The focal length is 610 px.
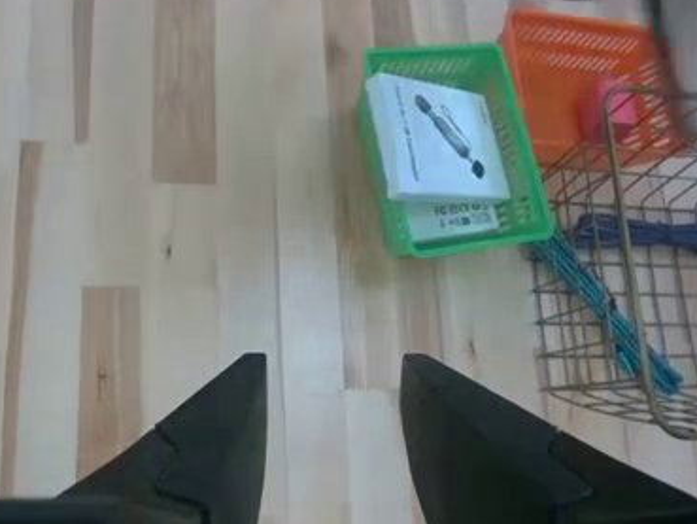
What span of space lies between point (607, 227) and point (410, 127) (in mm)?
207

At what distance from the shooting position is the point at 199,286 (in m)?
0.412

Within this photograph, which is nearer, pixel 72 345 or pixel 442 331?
pixel 72 345

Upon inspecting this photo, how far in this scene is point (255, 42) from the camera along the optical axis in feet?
1.550

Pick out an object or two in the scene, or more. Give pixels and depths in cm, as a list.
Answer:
- white card pack [431,140]: 42.5 cm

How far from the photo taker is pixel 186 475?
2.43 inches

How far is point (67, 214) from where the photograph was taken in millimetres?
393

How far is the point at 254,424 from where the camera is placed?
0.081 meters

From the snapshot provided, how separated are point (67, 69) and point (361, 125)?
21.9 centimetres

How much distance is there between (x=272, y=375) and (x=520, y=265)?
0.219 metres

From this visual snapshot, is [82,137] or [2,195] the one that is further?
[82,137]

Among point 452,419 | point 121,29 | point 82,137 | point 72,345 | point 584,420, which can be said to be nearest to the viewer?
point 452,419

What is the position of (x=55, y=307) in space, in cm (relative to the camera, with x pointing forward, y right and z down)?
(37.7, -18.9, 2.9)

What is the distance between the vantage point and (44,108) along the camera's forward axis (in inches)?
15.95

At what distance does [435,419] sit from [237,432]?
3.0 cm

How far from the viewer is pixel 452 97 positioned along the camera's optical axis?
1.496 feet

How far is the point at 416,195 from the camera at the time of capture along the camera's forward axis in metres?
0.406

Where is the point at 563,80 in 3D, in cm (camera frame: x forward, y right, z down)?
(56.3, 18.7, -15.9)
